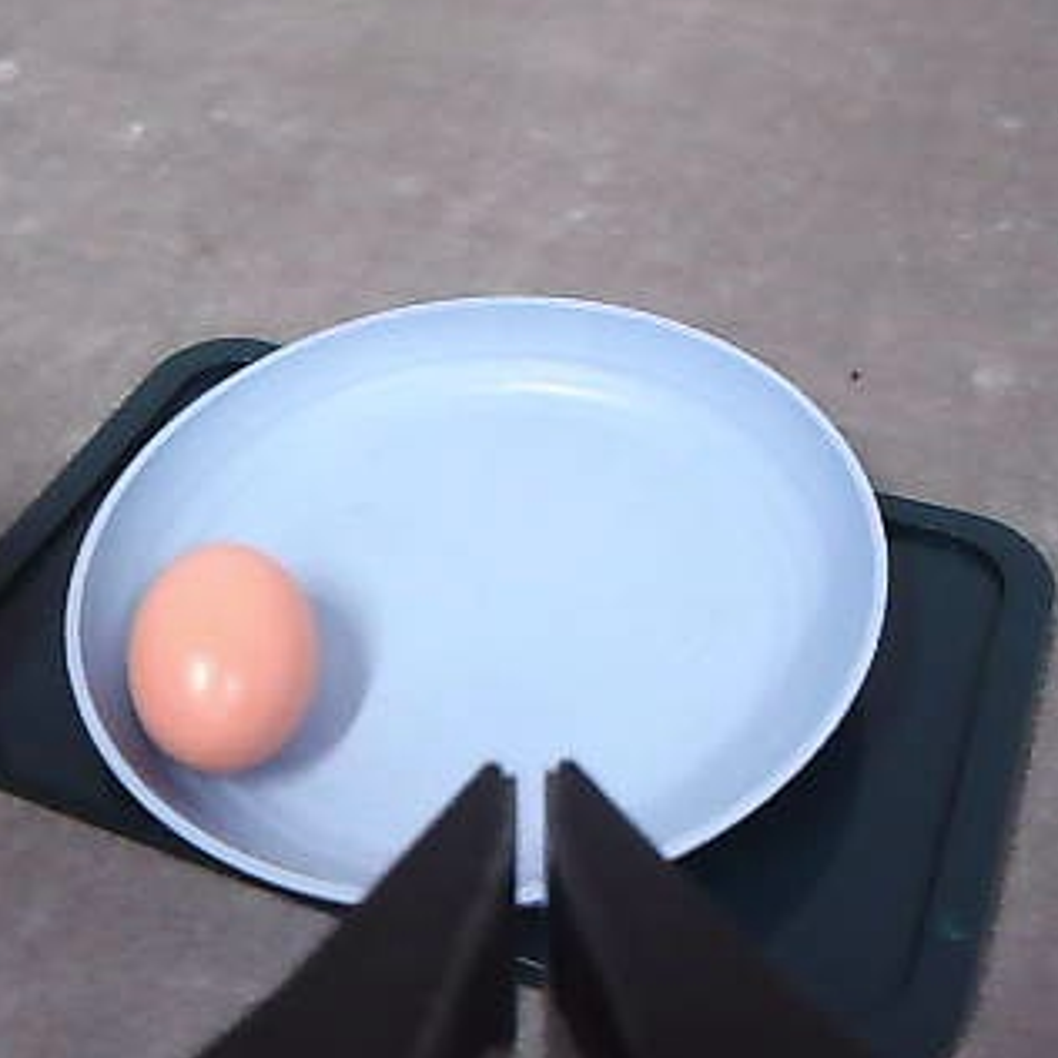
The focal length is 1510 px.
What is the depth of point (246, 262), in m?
0.518
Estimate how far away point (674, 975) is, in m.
0.087
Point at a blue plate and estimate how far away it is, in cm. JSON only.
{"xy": [527, 523], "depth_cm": 40.5}
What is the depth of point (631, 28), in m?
0.631
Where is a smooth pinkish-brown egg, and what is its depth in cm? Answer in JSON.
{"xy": [225, 654], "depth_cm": 33.7}
